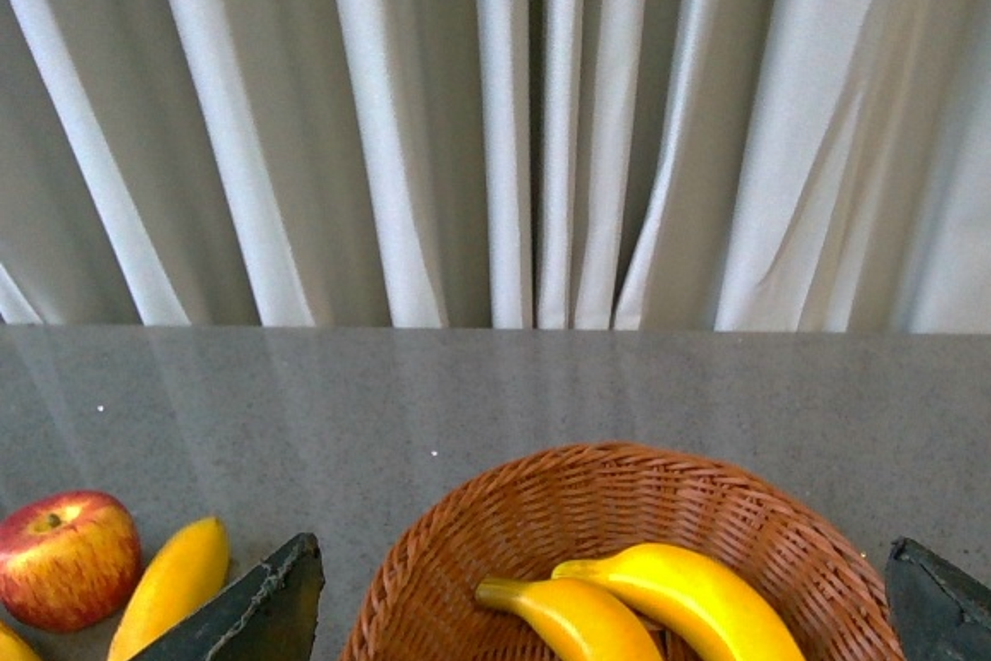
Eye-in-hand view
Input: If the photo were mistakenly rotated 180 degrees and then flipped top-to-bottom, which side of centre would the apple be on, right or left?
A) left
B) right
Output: B)
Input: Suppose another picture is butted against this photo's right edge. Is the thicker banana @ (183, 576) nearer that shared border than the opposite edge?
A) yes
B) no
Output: B)
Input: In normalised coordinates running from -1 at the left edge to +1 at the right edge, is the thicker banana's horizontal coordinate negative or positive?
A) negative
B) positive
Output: A)
